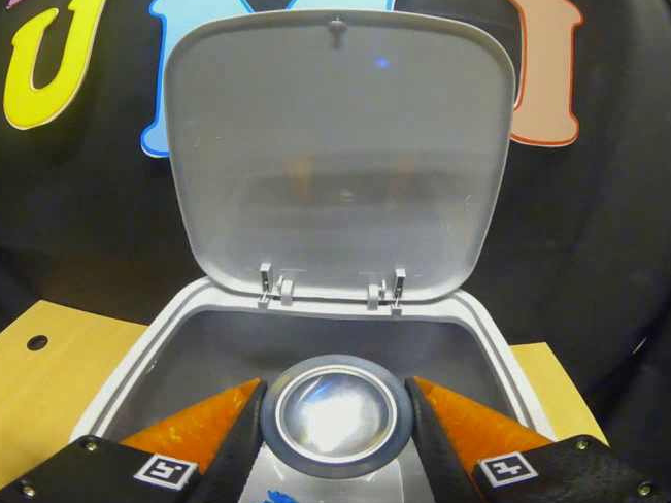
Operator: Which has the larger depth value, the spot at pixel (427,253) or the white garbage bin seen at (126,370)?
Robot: Farther: the spot at pixel (427,253)
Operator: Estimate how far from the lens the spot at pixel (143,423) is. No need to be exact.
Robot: Depth: 0.14 m.
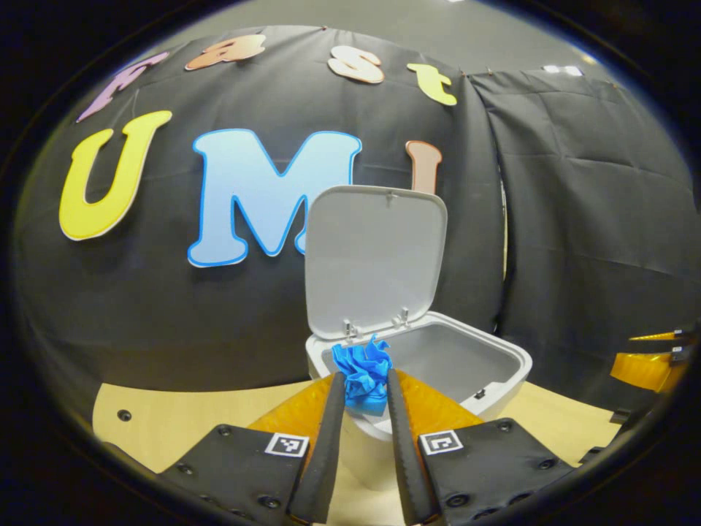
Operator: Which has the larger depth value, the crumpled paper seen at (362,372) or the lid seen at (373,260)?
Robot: Farther: the lid
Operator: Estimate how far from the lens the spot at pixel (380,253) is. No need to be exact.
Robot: Depth: 0.29 m.
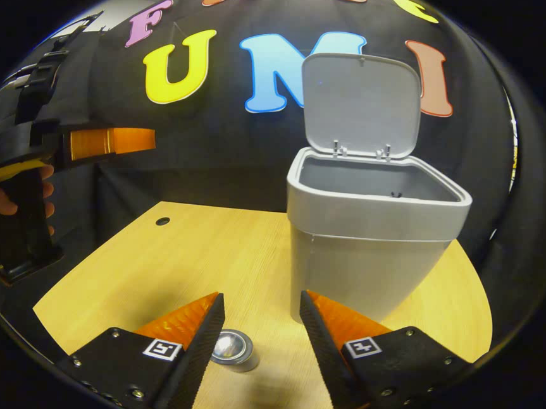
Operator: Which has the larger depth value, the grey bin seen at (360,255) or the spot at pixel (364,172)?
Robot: Farther: the spot at pixel (364,172)
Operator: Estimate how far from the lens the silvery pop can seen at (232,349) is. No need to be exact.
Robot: Depth: 0.18 m.
